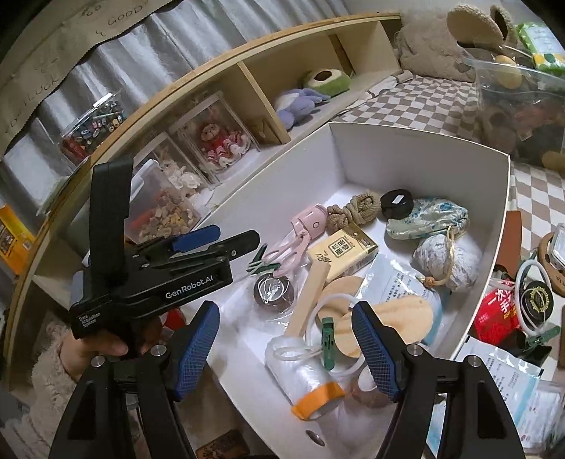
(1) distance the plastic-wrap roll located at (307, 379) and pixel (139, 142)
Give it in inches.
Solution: 22.8 in
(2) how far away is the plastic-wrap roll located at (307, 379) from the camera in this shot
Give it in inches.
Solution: 6.2 in
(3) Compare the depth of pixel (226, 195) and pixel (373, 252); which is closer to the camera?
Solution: pixel (373, 252)
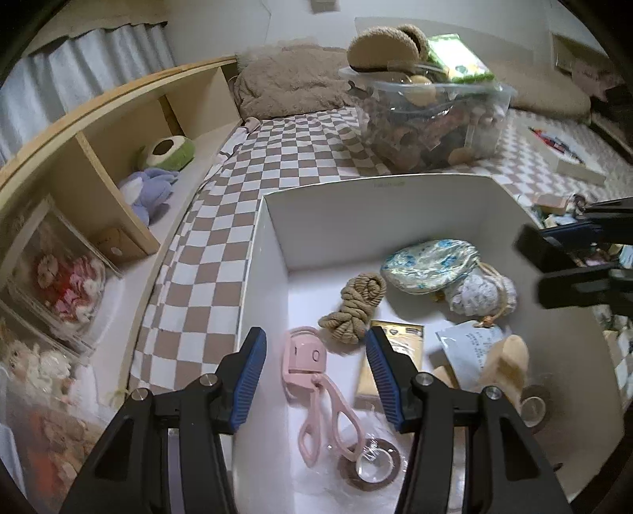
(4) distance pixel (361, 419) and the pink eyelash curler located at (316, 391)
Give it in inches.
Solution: 2.0 in
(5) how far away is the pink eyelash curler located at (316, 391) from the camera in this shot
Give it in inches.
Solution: 7.3 in
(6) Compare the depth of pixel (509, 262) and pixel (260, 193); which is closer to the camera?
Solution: pixel (509, 262)
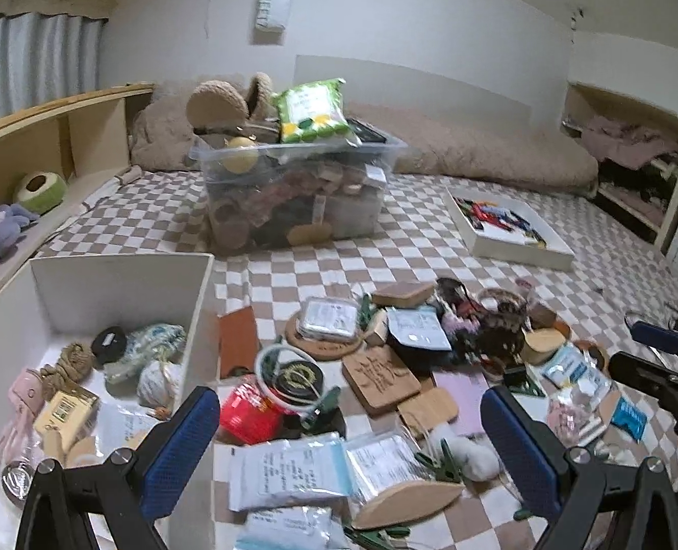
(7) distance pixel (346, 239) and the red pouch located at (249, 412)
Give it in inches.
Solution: 16.5 in
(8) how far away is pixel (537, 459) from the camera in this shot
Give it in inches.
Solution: 2.4 in
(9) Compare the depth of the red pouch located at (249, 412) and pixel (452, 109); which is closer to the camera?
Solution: the red pouch located at (249, 412)
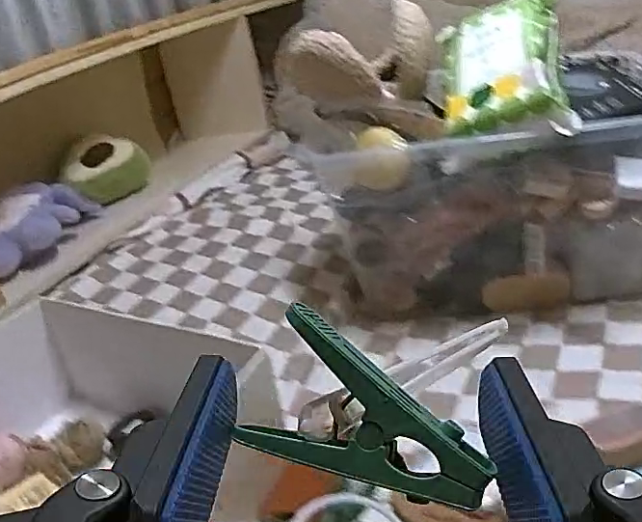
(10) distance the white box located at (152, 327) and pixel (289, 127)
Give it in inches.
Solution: 31.1 in
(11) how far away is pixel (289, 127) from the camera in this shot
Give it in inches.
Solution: 46.3 in
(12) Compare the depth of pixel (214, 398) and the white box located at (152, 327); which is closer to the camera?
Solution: pixel (214, 398)
